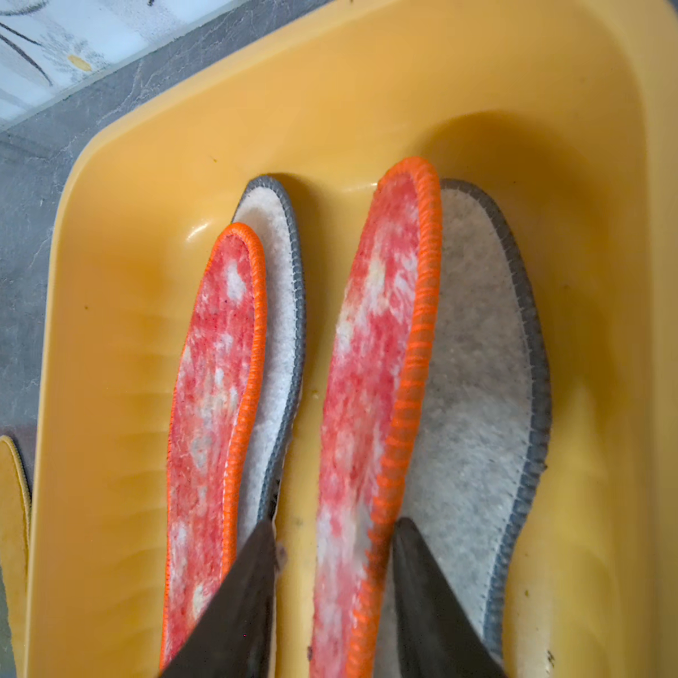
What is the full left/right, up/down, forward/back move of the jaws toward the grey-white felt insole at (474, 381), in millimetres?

In gripper coordinates, the offset from the fingertips to the grey-white felt insole at (474, 381) is 49 mm to the right, 16 mm up and 46 mm forward.

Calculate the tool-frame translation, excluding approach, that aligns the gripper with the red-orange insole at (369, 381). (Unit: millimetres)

To line the gripper up with the red-orange insole at (369, 381), it should move 11 mm to the right and 31 mm up.

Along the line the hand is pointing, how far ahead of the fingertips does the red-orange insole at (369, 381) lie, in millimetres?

In the gripper's forward direction, the gap from the tips to the red-orange insole at (369, 381) measures 23 mm.

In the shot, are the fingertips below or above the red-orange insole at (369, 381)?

The fingertips appear below the red-orange insole at (369, 381) in the shot.

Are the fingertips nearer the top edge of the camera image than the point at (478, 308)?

No.

